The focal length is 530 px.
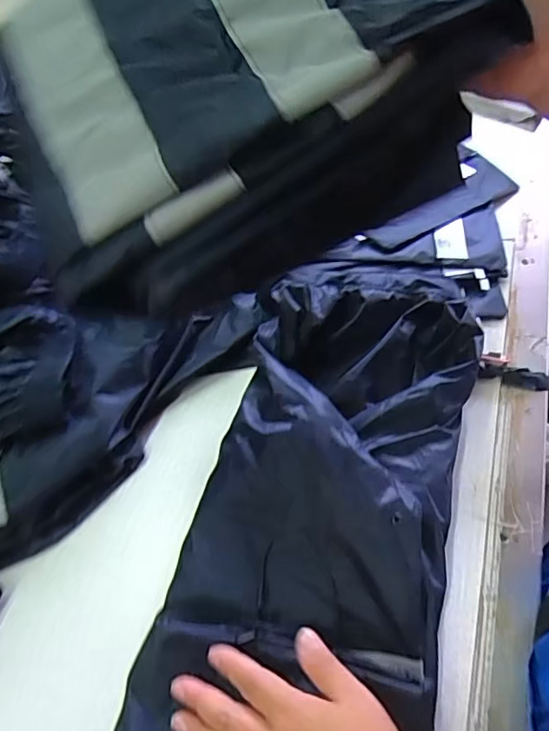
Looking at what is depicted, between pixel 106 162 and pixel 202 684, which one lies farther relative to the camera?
pixel 202 684

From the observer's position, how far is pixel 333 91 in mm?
252

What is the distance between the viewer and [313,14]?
0.258 metres

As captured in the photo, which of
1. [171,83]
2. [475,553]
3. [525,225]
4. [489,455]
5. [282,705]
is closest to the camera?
[171,83]

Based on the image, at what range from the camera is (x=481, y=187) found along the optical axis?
28.92 inches

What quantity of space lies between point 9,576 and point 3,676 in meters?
0.075

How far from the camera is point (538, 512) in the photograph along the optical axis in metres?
0.467

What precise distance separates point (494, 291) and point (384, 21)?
444mm

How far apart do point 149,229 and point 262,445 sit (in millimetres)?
249

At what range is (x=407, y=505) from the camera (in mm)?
406

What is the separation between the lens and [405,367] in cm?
54.1

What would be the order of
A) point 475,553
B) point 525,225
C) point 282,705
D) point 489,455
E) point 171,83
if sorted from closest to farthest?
point 171,83
point 282,705
point 475,553
point 489,455
point 525,225

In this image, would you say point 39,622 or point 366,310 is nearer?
point 39,622

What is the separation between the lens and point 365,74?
25.0 centimetres

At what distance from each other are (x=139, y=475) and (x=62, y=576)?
0.103 meters

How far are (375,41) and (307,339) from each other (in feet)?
1.074

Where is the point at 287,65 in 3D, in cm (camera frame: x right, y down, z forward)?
(0.8, -14.4, 25.7)

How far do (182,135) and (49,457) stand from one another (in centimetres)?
32.6

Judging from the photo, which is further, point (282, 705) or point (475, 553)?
point (475, 553)

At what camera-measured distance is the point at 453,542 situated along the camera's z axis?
449 millimetres

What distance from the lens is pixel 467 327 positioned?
0.525 meters

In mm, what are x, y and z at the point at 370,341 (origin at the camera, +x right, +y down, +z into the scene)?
(106, -25, 560)

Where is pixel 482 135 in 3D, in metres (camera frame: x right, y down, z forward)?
(0.338, -0.371, 0.827)
